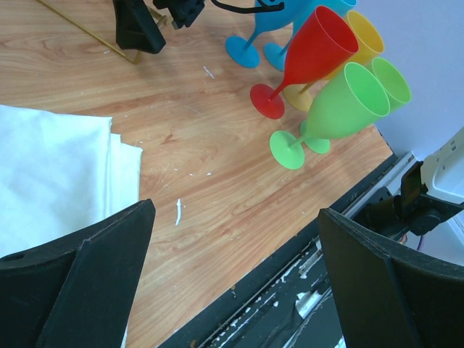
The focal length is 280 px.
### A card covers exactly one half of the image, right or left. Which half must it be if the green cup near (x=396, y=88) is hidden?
right

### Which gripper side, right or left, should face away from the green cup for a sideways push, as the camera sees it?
left

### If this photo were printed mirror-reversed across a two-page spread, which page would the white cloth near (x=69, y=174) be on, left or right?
right

